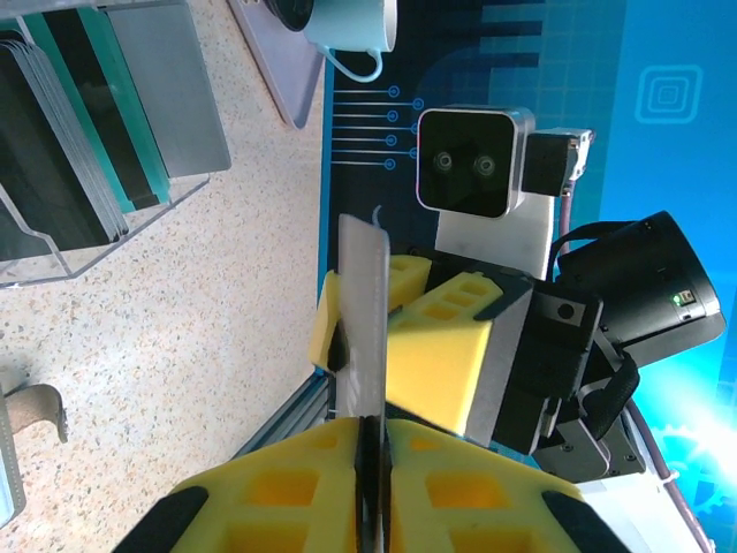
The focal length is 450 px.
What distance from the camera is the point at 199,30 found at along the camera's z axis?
1.149 ft

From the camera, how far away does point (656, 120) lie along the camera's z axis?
61.5 cm

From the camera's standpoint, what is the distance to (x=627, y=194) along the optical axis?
2.084 ft

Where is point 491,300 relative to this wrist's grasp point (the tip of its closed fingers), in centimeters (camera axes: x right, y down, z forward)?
(3.7, -2.7, 4.7)

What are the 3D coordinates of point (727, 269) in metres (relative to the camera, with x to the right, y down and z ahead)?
(0.498, -0.009, 0.615)

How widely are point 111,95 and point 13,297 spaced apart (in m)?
0.11

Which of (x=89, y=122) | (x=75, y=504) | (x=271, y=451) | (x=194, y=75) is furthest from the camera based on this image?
(x=75, y=504)

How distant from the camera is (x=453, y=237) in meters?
0.20

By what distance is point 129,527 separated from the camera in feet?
1.05

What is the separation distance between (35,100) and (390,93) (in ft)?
1.94

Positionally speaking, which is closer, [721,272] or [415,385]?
[415,385]

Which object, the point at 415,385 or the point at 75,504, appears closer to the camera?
the point at 415,385

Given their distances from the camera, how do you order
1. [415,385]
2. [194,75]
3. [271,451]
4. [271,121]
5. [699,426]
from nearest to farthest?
[271,451] < [415,385] < [194,75] < [271,121] < [699,426]

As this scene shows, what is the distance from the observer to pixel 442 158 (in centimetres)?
18.6

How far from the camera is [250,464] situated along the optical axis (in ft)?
0.23

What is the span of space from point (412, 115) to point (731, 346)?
57.1cm

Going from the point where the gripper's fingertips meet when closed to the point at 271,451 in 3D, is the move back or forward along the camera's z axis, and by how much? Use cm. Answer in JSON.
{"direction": "back", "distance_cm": 2.0}

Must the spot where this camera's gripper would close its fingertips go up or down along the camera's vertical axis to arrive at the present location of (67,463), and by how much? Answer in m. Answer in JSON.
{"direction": "down", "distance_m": 0.077}

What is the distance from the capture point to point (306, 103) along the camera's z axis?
1.847 ft

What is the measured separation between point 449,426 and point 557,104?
644 millimetres

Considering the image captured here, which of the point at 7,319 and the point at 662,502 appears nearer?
the point at 7,319

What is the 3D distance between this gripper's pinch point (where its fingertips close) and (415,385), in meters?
0.03

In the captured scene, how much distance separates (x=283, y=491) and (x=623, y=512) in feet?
1.07

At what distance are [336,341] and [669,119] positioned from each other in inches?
26.92

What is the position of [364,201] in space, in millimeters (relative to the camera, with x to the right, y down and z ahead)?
(-6, -121, 729)

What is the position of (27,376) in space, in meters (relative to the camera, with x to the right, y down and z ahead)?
(-0.180, 0.053, 0.234)

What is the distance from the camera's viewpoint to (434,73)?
2.219 ft
